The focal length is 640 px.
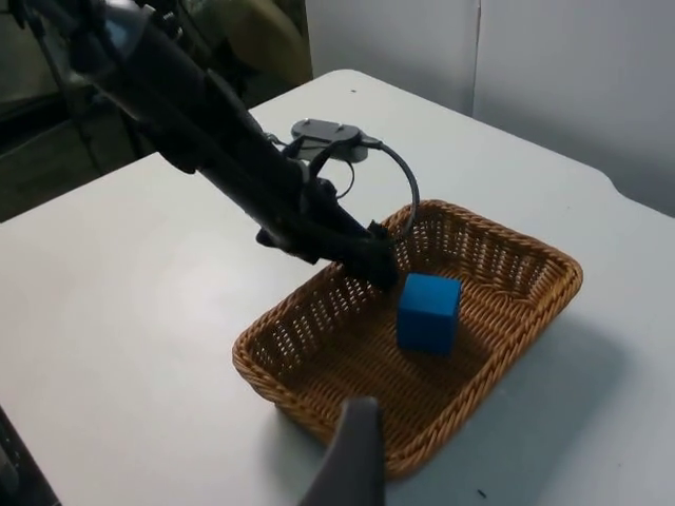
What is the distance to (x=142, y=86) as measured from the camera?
40.1 centimetres

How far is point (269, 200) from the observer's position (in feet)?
1.634

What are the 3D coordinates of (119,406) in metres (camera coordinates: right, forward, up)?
(-0.198, 0.594, -0.124)

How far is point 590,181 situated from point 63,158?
206.0 centimetres

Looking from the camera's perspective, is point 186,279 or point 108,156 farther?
point 108,156

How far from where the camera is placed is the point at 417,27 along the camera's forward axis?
1.027 m

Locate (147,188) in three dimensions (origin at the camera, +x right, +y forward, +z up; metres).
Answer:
(-0.254, 0.867, 0.112)

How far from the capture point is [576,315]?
0.648m

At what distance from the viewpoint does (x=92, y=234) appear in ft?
2.608

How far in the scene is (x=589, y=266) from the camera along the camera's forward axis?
0.702m

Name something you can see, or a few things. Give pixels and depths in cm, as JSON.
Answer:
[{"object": "basket", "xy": [315, 358], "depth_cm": 61.0}, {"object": "cube", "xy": [429, 311], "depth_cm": 57.5}]

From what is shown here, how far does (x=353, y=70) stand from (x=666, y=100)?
0.579 metres

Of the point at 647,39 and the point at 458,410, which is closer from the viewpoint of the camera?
the point at 458,410

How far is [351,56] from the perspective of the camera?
3.885 feet

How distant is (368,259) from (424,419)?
14.8 cm

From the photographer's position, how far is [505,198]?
803 millimetres

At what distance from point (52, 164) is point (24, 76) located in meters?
0.329

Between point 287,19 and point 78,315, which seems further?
point 287,19
